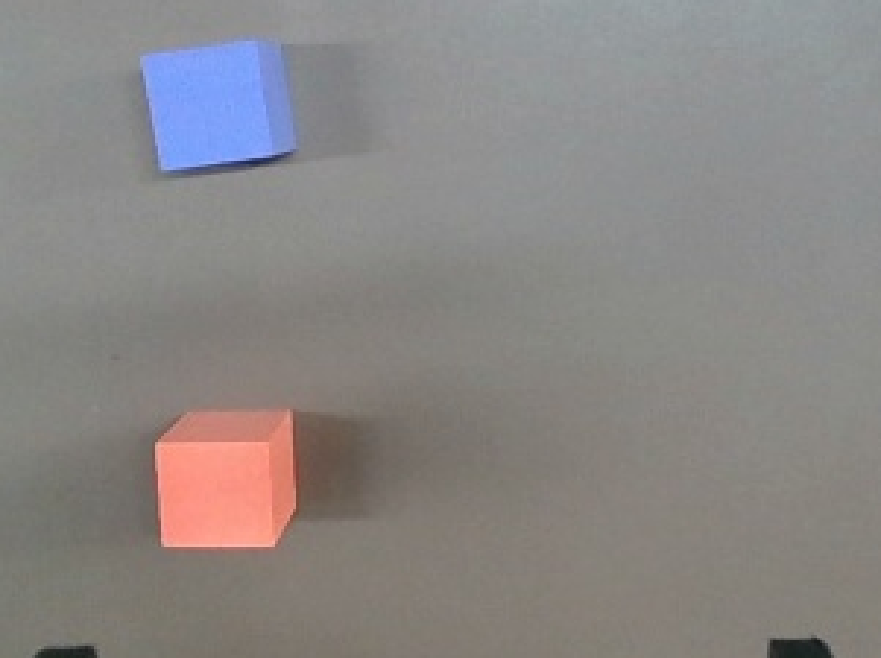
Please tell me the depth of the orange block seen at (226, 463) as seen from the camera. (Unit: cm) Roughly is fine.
61 centimeters.
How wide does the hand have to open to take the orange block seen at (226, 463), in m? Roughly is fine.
0.07 meters.
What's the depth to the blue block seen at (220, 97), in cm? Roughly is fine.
58 centimeters.
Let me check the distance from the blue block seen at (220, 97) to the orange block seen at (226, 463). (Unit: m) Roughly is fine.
0.20 meters.
